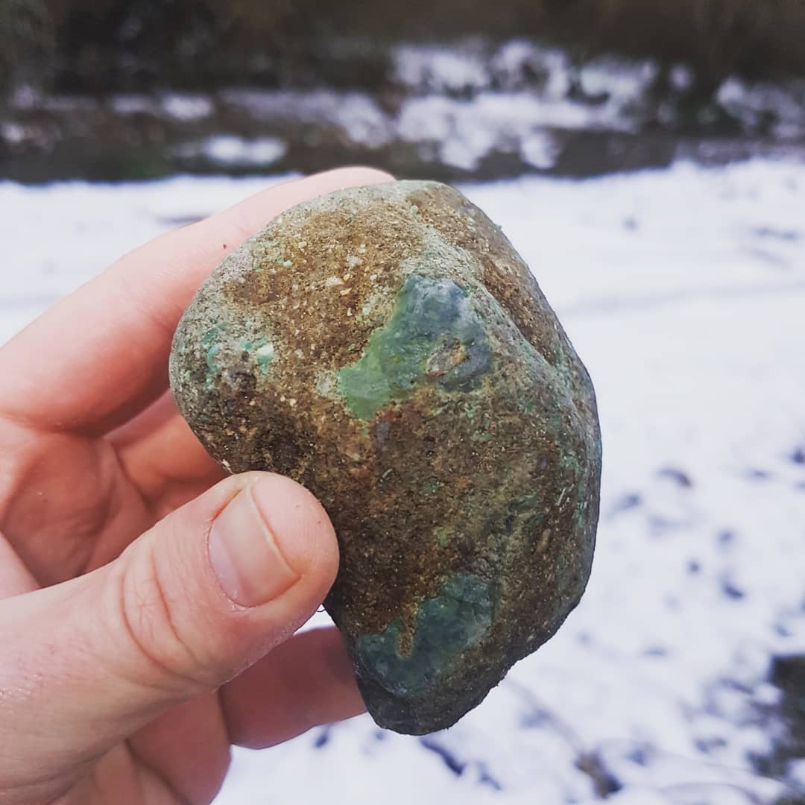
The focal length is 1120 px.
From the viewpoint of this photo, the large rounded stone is 177 millimeters away.
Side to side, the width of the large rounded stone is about 60 millimeters.
